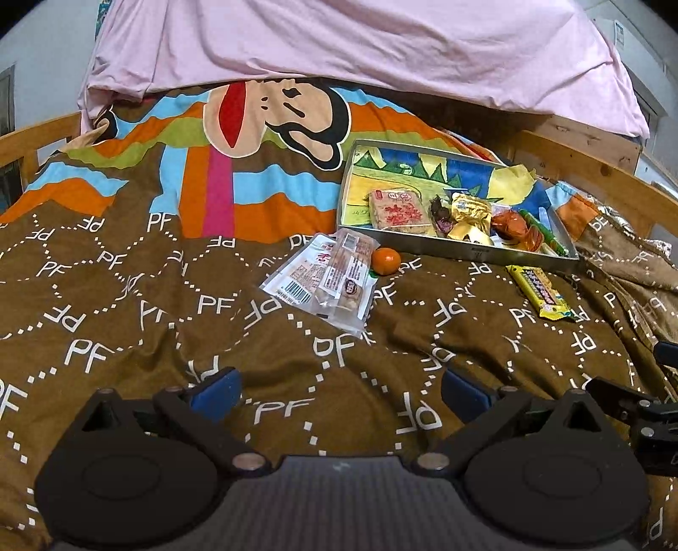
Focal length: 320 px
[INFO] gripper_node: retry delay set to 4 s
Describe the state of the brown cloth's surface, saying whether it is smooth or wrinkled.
wrinkled

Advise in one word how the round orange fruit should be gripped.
gently

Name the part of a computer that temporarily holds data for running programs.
RAM

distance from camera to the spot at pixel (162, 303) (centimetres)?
22.9 cm, roughly.

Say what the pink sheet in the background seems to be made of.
It seems to be made of soft fabric.

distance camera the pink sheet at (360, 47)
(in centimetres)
Roughly 54.5 cm.

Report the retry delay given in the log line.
4 s

